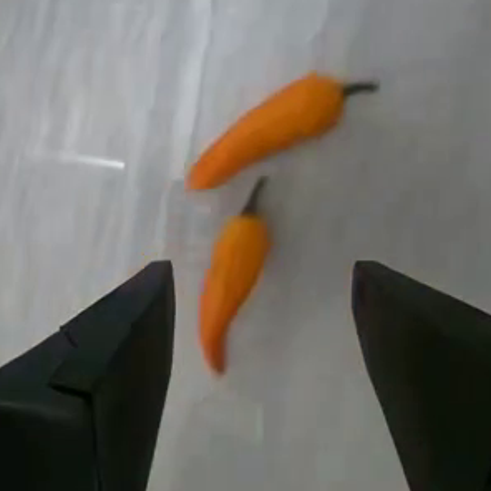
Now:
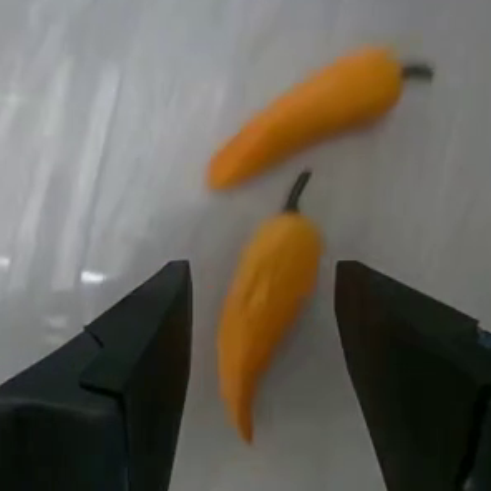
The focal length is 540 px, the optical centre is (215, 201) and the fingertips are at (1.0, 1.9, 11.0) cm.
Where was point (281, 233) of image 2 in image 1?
[238, 229]
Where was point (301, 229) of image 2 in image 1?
[257, 223]
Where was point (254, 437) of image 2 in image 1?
[226, 369]
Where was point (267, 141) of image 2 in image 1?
[230, 158]
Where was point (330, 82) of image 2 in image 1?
[275, 109]
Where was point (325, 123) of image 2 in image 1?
[275, 141]
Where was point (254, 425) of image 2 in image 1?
[226, 360]
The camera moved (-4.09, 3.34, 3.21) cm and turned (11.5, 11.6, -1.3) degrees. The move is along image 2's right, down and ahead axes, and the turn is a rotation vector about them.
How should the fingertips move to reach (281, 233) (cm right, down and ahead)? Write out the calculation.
Same point in image 1: (238, 229)
Lens distortion: small
Corrected for the turn = (238, 229) rotated by (-11.5, -11.6, 1.3) degrees = (125, 341)
Shift in x = 125 - 281 = -156 px
Pixels from centre = 125 - 215 = -90 px
Depth = (focal length * move right - pixels from centre * move ahead) / shift = (540 * (-4.09) - (-90) * 3.21) / (-156) = (-2208.6 - (-288.9)) / (-156) = -1919.7 / (-156) = 12.3 cm
Right of the camera = (x - centre x) * depth / focal length = (281 - 215) * 12.3 / 540 = 1.5 cm
Down from the camera = (y - centre y) * depth / focal length = (233 - 201) * 12.3 / 540 = 0.7 cm
From the fingertips = (right, down, depth) - fingertips = (1.5, 0.7, 12.3) - (1.0, 1.9, 11.0) = (0.5, -1.2, 1.3) cm
Would the fingertips close on that exact spot? no
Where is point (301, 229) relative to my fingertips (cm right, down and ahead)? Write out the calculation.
Same point in image 1: (257, 223)
Lens distortion: small
Corrected for the turn = (257, 223) rotated by (-11.5, -11.6, 1.3) degrees = (145, 334)
Shift in x = 145 - 301 = -156 px
Pixels from centre = 145 - 215 = -70 px
Depth = (focal length * move right - pixels from centre * move ahead) / shift = (540 * (-4.09) - (-70) * 3.21) / (-156) = (-2208.6 - (-224.7)) / (-156) = -1983.9 / (-156) = 12.7 cm
Right of the camera = (x - centre x) * depth / focal length = (301 - 215) * 12.7 / 540 = 2.0 cm
Down from the camera = (y - centre y) * depth / focal length = (229 - 201) * 12.7 / 540 = 0.7 cm
From the fingertips = (right, down, depth) - fingertips = (2.0, 0.7, 12.7) - (1.0, 1.9, 11.0) = (1.0, -1.2, 1.7) cm
Would the fingertips close on that exact spot? no
